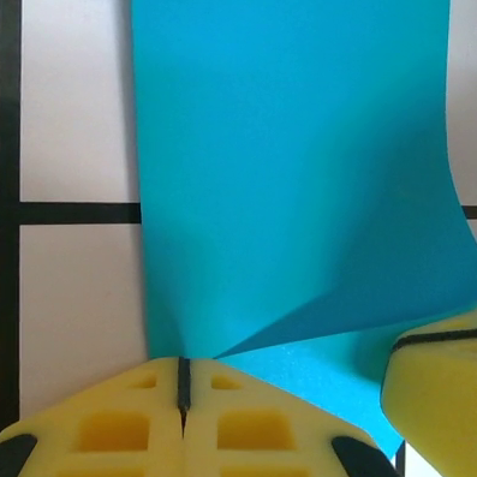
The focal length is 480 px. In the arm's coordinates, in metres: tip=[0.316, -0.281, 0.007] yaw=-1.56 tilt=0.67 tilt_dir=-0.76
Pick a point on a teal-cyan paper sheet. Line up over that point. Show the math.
Teal-cyan paper sheet: at (305, 230)
Where the gripper would land: (180, 380)
Offset right in the picture ≈ 0.031 m
Offset up in the picture ≈ 0.030 m
Picture right, in the arm's axes = (cos(yaw), sin(yaw)) = (cos(-1.56), sin(-1.56)) = (0.011, -1.000)
Picture up, in the arm's axes = (-sin(yaw), cos(yaw)) = (1.000, 0.011)
Move = offset right × picture right + offset up × picture up = 0.031 × (0.011, -1.000) + 0.030 × (1.000, 0.011) = (0.030, -0.031) m
Goal = tip + move = (0.316, -0.281) + (0.030, -0.031) = (0.346, -0.312) m
Length of the move = √(0.030² + (-0.031)²) = 0.043 m
Lined up to begin with (within 0.02 m)? 0.043 ≥ 0.02, so no
